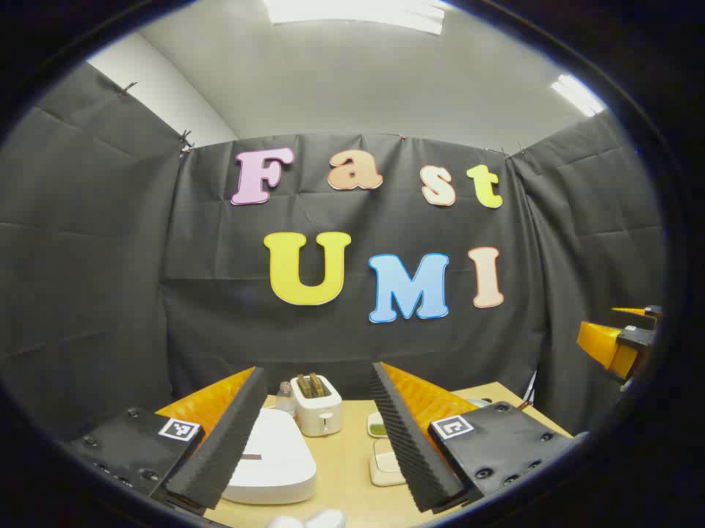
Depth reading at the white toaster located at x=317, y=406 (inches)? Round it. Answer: approx. 22 inches
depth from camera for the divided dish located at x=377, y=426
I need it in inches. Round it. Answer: approx. 24 inches
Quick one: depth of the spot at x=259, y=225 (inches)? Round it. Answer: approx. 38 inches
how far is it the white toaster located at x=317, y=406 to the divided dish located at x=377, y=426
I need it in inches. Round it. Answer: approx. 10 inches
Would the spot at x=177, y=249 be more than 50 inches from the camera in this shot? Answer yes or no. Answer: no
